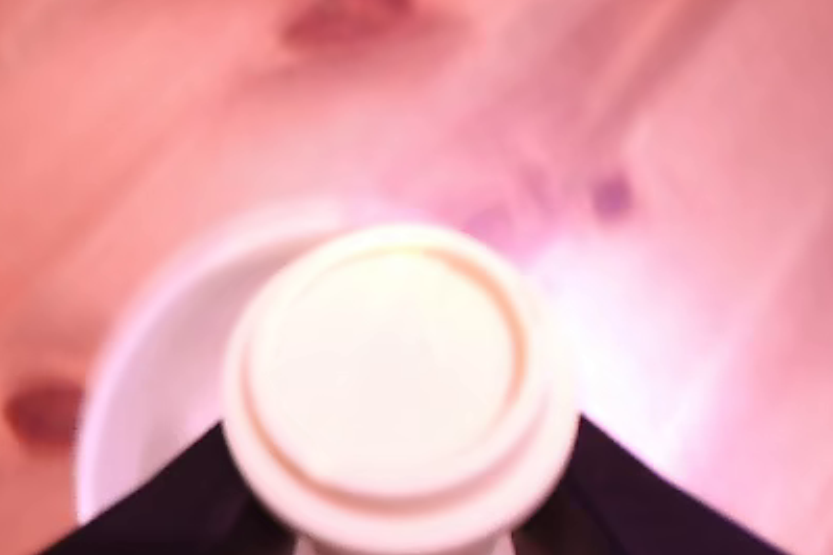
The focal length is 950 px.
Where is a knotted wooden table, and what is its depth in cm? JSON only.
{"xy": [61, 9], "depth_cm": 25.7}
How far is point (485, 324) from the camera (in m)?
0.089
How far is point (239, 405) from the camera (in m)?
0.087
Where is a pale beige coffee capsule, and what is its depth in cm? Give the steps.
Position in the image: (401, 387)
Edges: (273, 275), (526, 519)
Size in pixels = sqrt((526 - 273)^2 + (519 - 275)^2) = 351 px
True size ≈ 3.2 cm
Distance from the camera = focal length * true size / size in pixels = 950 * 3.2 / 351 = 8.7 cm
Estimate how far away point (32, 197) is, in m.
0.241
